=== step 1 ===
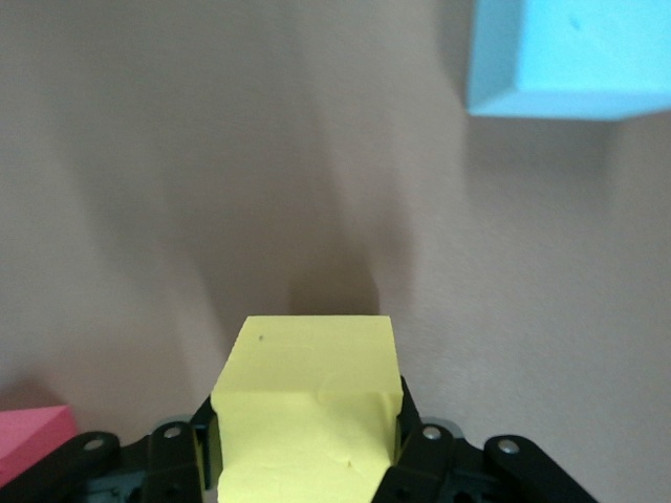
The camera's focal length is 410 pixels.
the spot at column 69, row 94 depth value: 17 centimeters.
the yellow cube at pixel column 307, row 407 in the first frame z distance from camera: 12 centimeters.
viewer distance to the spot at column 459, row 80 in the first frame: 17 centimeters.
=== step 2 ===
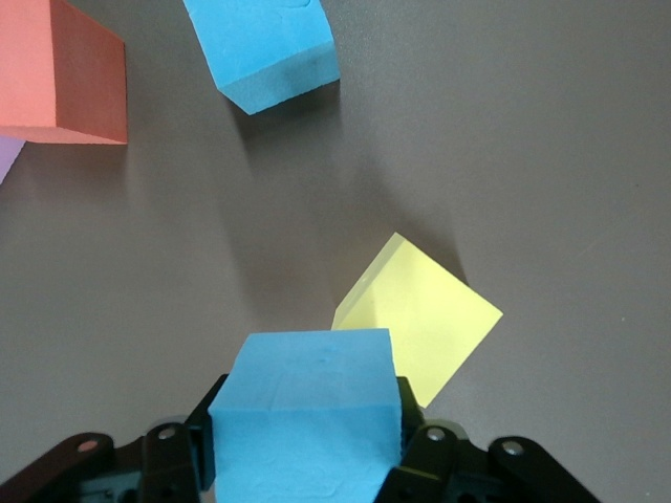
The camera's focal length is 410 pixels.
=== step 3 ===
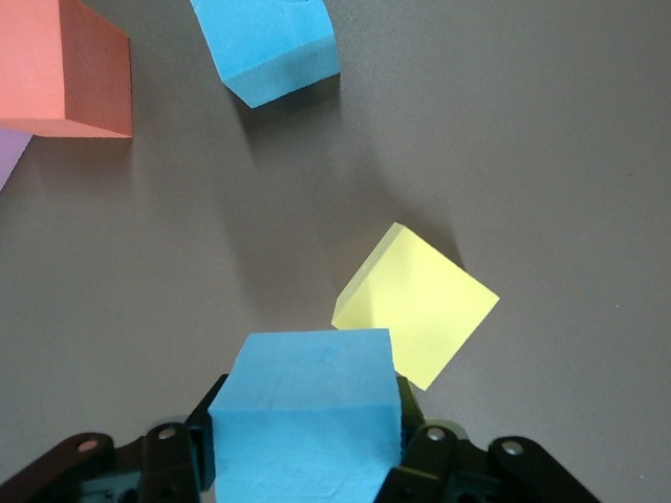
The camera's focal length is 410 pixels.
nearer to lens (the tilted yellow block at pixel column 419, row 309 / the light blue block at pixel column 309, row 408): The light blue block.
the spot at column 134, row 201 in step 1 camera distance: 18 centimeters.
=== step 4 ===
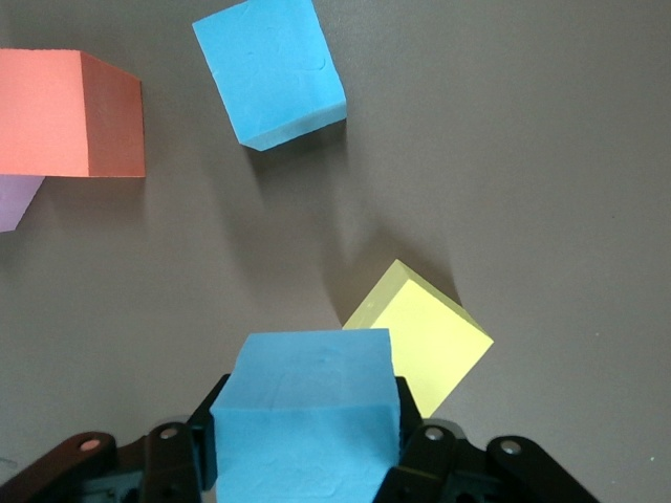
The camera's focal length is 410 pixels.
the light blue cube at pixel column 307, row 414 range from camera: 12 centimeters.
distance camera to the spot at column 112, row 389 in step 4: 30 centimeters.
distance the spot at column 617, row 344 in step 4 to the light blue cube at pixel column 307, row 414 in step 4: 27 centimeters.
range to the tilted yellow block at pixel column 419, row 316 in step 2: 20 centimeters.
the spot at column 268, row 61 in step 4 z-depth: 20 centimeters.
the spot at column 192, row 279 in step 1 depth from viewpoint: 19 centimeters.
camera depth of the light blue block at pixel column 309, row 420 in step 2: 12 centimeters.
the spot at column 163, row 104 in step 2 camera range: 25 centimeters.
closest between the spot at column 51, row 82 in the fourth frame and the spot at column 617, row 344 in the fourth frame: The spot at column 51, row 82 in the fourth frame.
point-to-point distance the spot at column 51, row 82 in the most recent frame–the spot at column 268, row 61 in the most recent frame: 11 centimeters.
